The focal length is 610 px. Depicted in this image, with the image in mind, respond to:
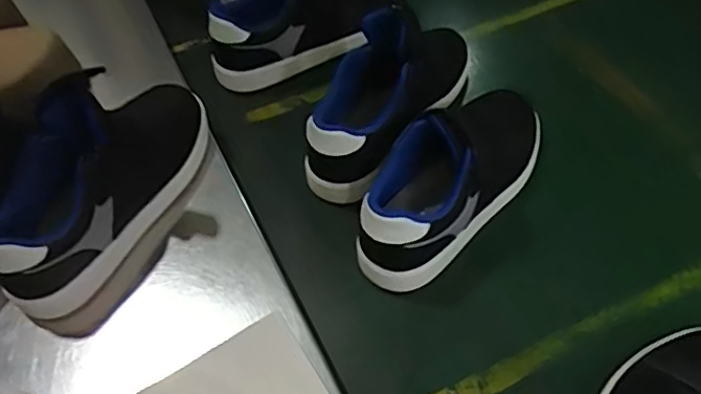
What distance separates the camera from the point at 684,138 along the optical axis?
0.601m

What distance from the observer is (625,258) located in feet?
1.691

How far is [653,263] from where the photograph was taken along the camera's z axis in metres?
0.513

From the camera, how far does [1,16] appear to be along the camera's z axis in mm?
533

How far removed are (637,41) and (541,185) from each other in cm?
26.9

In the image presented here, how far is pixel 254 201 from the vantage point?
54.7 cm

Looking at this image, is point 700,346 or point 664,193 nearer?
point 700,346

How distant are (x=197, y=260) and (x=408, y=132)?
19.9 cm

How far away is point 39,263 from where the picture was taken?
0.426 meters

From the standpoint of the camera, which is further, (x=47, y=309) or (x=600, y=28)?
(x=600, y=28)

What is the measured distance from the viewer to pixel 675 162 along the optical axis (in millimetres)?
570

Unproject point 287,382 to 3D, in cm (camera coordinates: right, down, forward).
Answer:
(-5.0, 14.7, 48.4)

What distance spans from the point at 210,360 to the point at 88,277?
0.372ft

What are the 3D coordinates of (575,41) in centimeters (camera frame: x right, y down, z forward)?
(24.5, -16.9, 66.4)

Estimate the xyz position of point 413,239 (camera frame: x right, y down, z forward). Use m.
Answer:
(0.047, 0.032, 0.456)

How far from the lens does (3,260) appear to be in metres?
0.418

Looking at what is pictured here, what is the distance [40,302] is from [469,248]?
34.0 centimetres

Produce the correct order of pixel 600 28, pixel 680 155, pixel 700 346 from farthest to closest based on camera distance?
1. pixel 600 28
2. pixel 680 155
3. pixel 700 346

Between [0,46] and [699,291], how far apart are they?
622 mm

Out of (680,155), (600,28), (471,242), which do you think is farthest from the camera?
(600,28)

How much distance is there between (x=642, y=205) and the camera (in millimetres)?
537

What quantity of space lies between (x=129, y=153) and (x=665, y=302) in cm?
43.8
